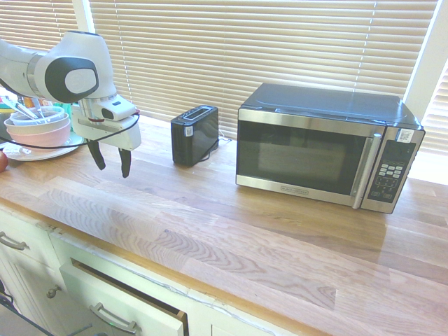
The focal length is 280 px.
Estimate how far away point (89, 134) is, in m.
0.701
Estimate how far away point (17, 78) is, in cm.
52.9
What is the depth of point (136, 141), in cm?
66.2
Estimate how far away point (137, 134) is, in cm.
66.1
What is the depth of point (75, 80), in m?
0.529
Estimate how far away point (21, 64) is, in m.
0.520
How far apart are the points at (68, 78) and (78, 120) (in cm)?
20.8
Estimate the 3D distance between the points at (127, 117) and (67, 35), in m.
0.192
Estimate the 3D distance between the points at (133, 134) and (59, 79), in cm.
18.8
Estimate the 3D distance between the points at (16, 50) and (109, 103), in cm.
18.7
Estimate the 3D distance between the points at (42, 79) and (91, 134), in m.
0.211
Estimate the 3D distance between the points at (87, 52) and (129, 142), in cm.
20.0
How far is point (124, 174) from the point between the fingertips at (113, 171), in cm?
5.1
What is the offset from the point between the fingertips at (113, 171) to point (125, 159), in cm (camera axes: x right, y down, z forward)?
5.1, -3.1, -5.2
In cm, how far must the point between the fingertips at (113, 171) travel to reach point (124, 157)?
8.6
